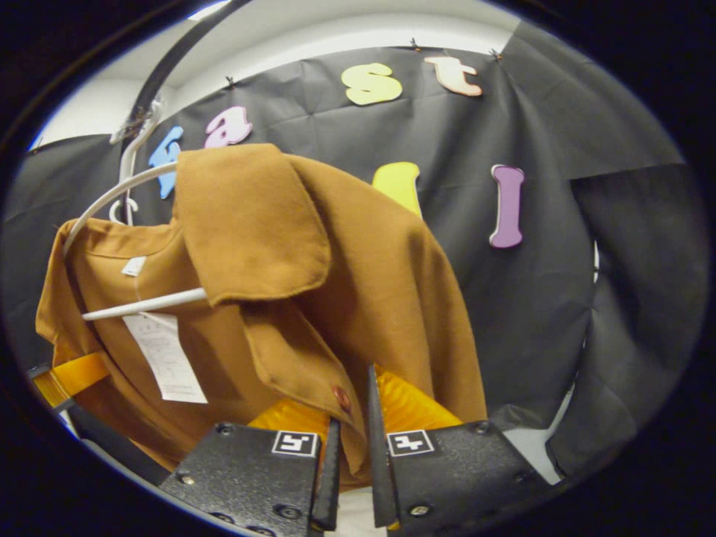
Is the point at <213, 298> or the point at <161, 338> the nearer one? Answer in a sentence.
Answer:
In this photo, of the point at <213, 298> and the point at <161, 338>, the one closer to the camera is the point at <213, 298>.
Is the point at <384, 158> or the point at <352, 206> the nearer one? Answer in a sentence.
Answer:
In this photo, of the point at <384, 158> and the point at <352, 206>, the one closer to the camera is the point at <352, 206>.
Checking: how far is the point at <379, 367> from the point at <323, 368>? Answer in a sentence.
Answer:
From the point at <379, 367> to the point at <323, 368> it is 0.034 metres.
Work out how far the point at <379, 367> is from the camera's viewpoint. Answer in a sentence.
Answer:
The z-distance from the camera to the point at <379, 367> is 0.128 metres.
how far away is the point at <352, 206> from the point at <161, 338>
Answer in a sentence.
Answer:
Measured point to point, the point at <161, 338> and the point at <352, 206> are 0.171 metres apart.
